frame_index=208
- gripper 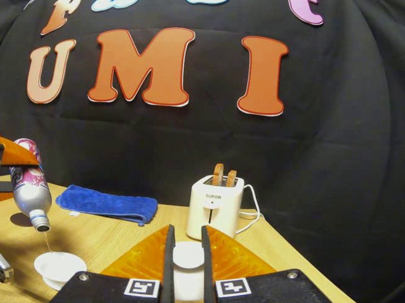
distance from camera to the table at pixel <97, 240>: 38.7 cm.
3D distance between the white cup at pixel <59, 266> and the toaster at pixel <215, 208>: 36.2 cm.
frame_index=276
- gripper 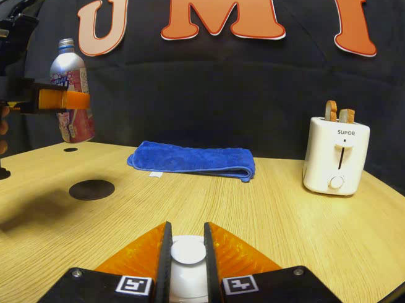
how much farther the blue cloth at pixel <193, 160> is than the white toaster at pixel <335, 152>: 19.6 cm.
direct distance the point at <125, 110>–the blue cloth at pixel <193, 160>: 34.1 cm.
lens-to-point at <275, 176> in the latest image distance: 45.6 cm.
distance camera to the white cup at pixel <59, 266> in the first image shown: 23.1 cm.
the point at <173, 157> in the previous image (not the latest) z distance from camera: 63.7 cm.
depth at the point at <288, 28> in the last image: 40.2 cm.
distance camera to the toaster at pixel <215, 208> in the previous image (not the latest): 42.1 cm.
